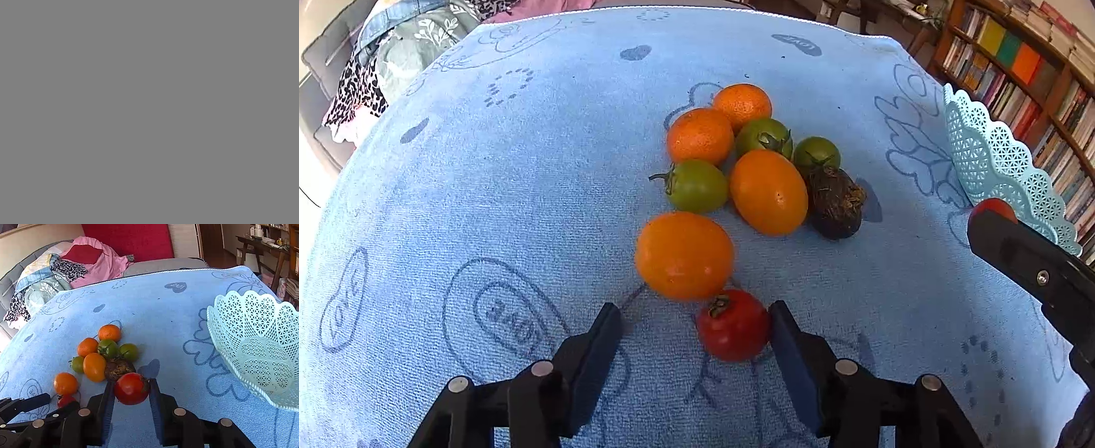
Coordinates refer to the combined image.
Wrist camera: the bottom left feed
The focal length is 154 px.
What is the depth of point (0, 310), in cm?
125.6
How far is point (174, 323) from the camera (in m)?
0.277
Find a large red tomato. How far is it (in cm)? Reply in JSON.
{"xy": [132, 388], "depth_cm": 11.0}
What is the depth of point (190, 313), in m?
0.284
